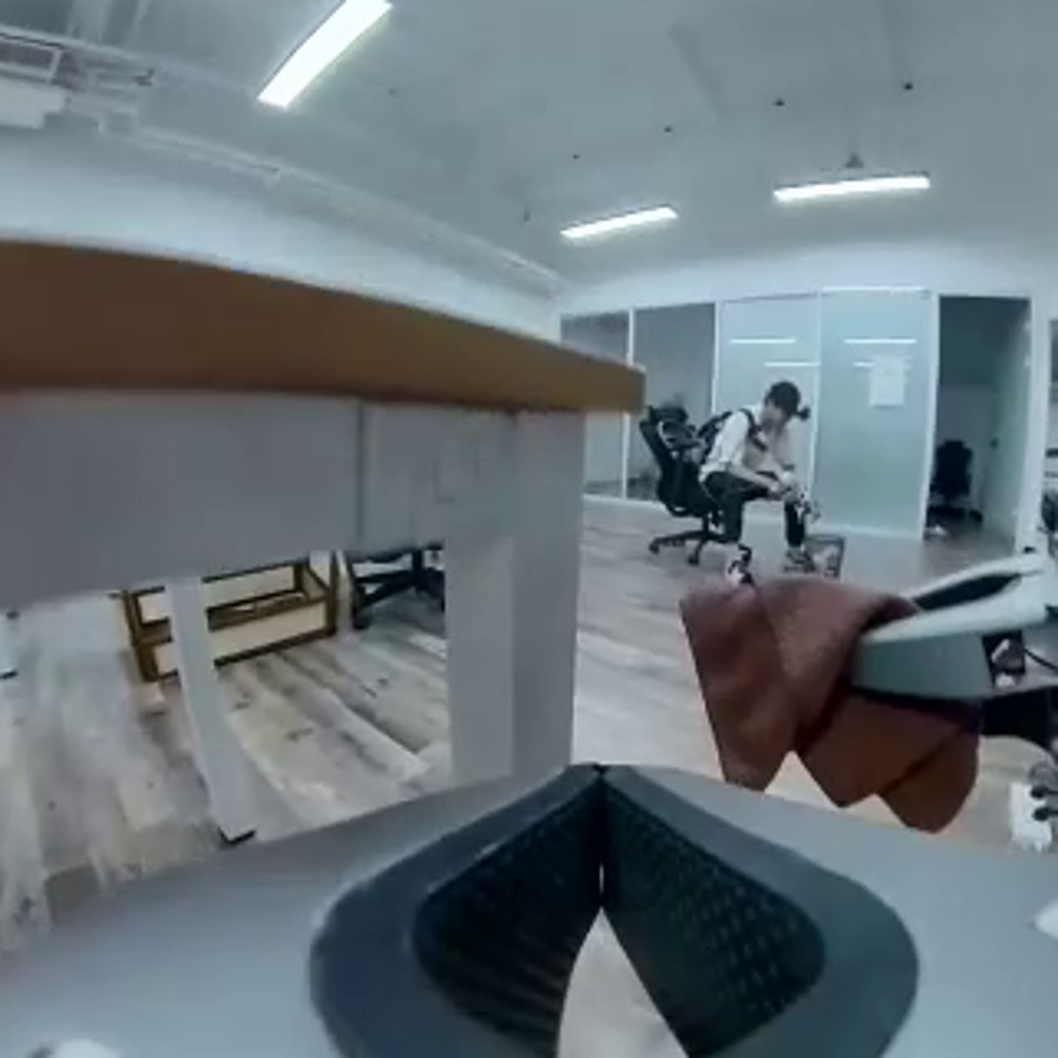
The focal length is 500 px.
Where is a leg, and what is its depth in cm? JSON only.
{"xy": [515, 568], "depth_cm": 22.2}
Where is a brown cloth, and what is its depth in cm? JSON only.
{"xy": [772, 644], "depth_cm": 22.0}
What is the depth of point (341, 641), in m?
1.60
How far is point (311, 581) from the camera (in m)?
1.69
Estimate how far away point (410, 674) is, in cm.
142.7
